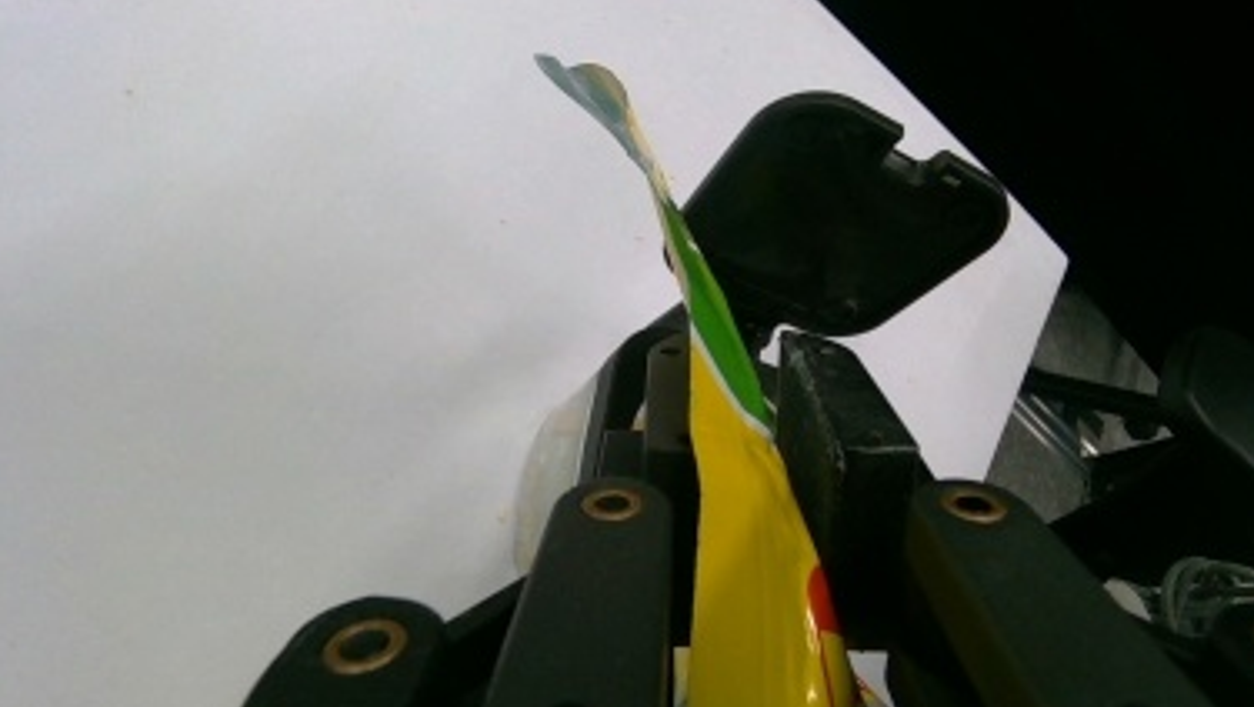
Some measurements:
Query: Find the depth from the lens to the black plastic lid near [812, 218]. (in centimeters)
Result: 18.8 centimeters
